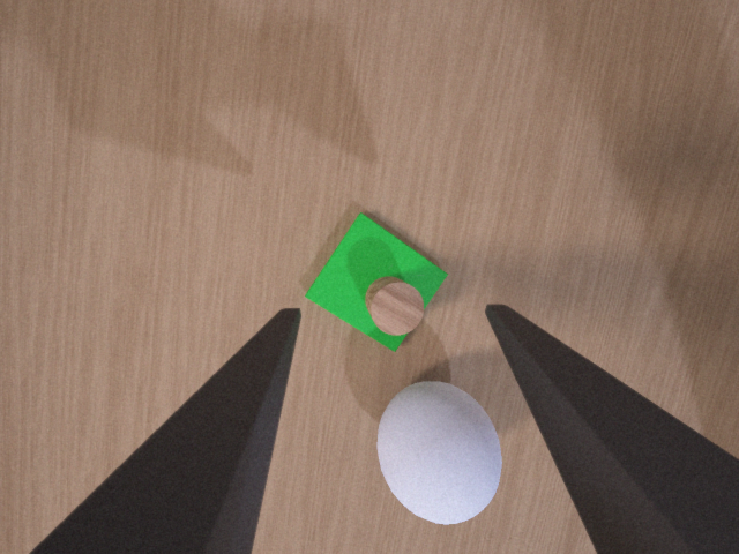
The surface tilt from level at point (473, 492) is 9 degrees.
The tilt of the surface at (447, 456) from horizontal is 35 degrees.
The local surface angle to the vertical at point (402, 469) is 39 degrees.
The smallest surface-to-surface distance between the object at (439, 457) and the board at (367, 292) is 2 centimeters.
